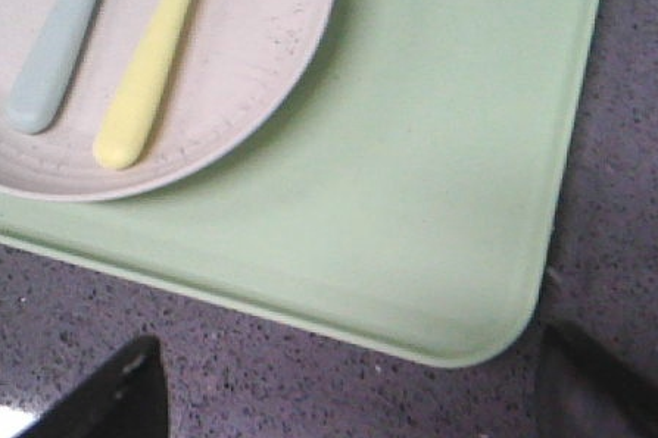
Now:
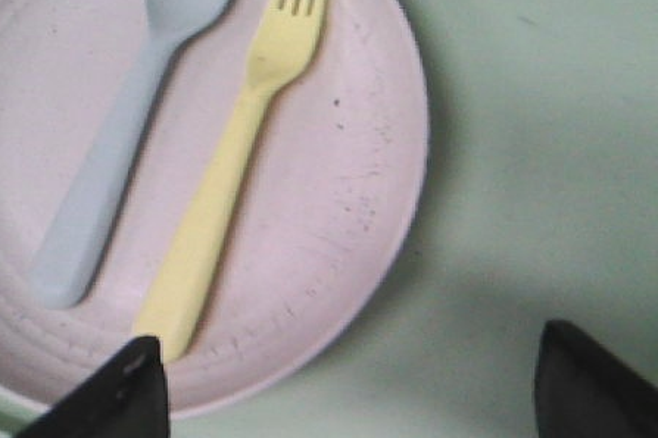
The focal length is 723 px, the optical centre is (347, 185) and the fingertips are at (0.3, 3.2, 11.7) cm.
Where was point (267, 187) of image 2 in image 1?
[207, 29]
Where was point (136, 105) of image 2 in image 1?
out of view
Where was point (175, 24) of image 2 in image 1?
out of view
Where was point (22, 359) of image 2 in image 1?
[1, 170]
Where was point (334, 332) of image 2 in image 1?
[254, 125]
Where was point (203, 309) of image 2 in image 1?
[155, 129]
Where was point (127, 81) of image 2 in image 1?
out of view
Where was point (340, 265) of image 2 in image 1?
[270, 84]
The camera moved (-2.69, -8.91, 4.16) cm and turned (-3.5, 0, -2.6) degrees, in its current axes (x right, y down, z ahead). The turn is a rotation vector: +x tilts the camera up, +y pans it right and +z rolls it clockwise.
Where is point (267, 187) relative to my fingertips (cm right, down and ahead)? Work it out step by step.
Match in image 1: (207, 29)
Lens distortion: small
Corrected for the turn = (207, 29) rotated by (3.5, 0, 2.6) degrees = (213, -24)
Shift in y = -24 - 187 = -211 px
Pixels from centre = -24 - 185 = -209 px
Depth = (focal length * move down - pixels from centre * move ahead) / shift = (723 * (-8.91) - (-209) * 4.16) / (-211) = (-6441.93 - (-869.44)) / (-211) = -5572.49 / (-211) = 26.4 cm
Right of the camera = (x - centre x) * depth / focal length = (267 - 347) * 26.4 / 723 = -2.9 cm
Down from the camera = (y - centre y) * depth / focal length = (187 - 185) * 26.4 / 723 = 0.1 cm
From the fingertips = (right, down, depth) - fingertips = (-2.9, 0.1, 26.4) - (0.3, 3.2, 11.7) = (-3.2, -3.1, 14.7) cm
Would closing now pinch that exact spot? no
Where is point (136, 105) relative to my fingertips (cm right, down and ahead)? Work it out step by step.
Match in image 1: out of view, so can't triangulate
Depth ≈ 26.9 cm
Right of the camera = (x - centre x) * depth / focal length = (136 - 347) * 26.9 / 723 = -7.9 cm
Down from the camera = (y - centre y) * depth / focal length = (105 - 185) * 26.9 / 723 = -3.0 cm
From the fingertips = (right, down, depth) - fingertips = (-7.9, -3.0, 26.9) - (0.3, 3.2, 11.7) = (-8.2, -6.2, 15.2) cm
Would closing now pinch that exact spot? no
